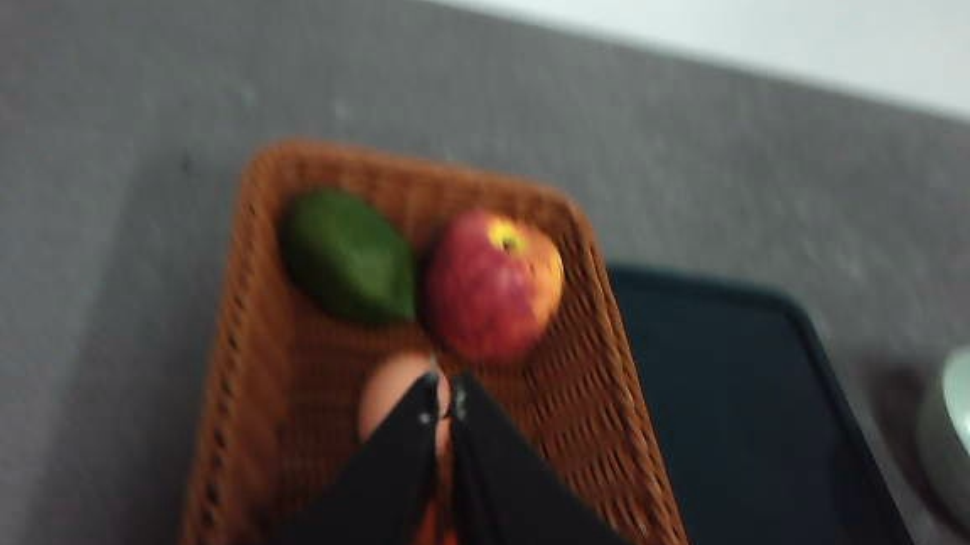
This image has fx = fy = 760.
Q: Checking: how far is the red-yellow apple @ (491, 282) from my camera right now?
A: 14.5 inches
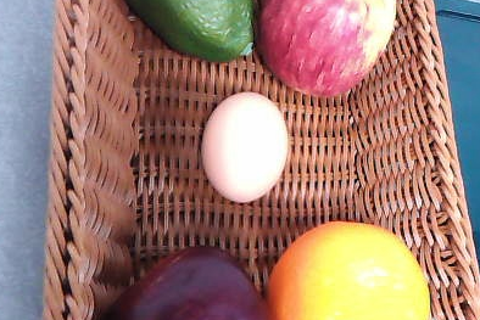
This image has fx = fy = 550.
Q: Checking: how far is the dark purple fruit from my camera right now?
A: 8.7 inches
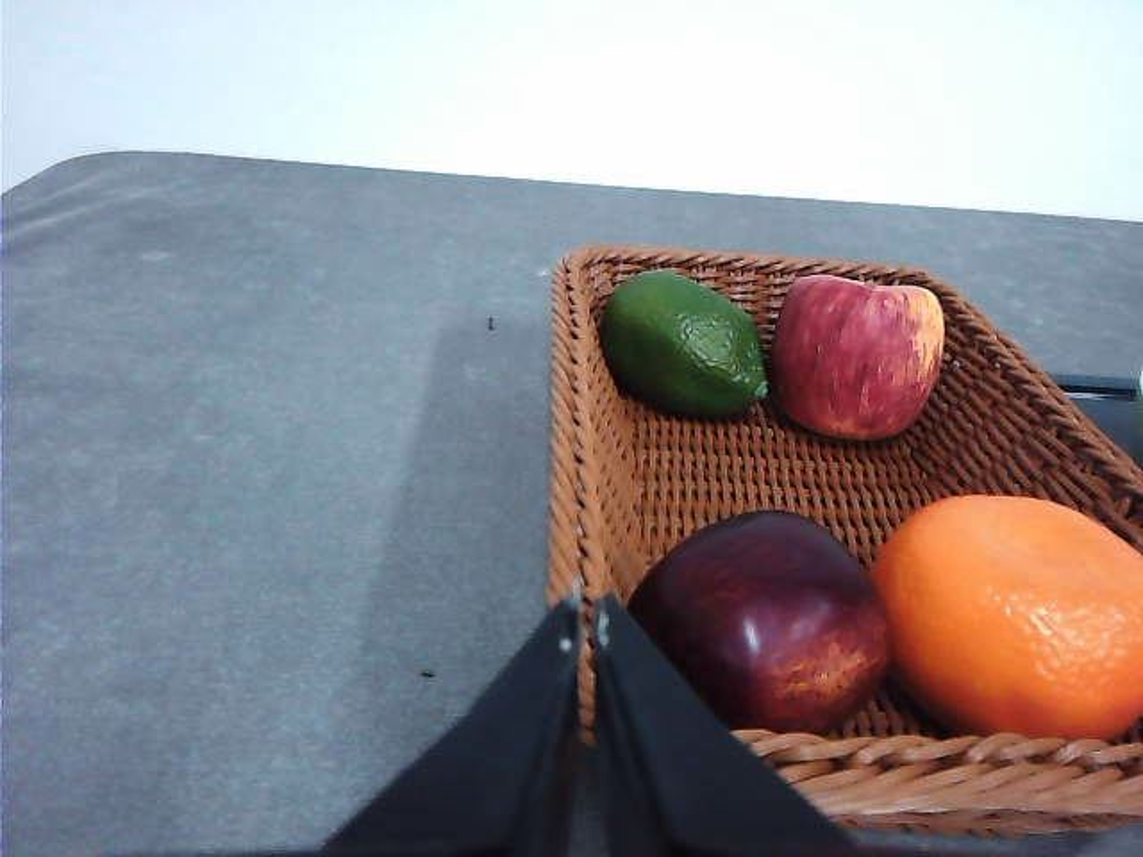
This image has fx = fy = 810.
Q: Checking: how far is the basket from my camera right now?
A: 13.2 inches
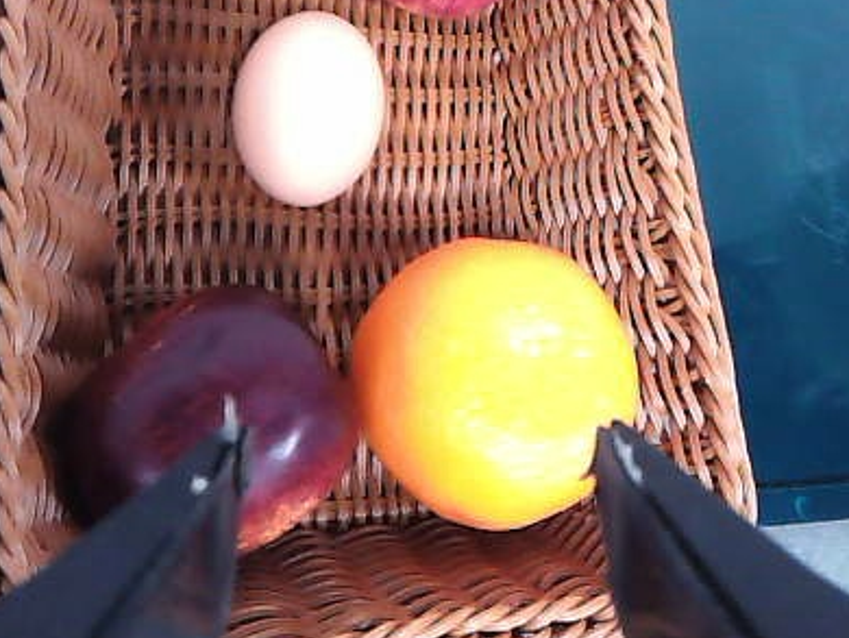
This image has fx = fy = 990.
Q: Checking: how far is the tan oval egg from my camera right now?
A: 10.7 inches
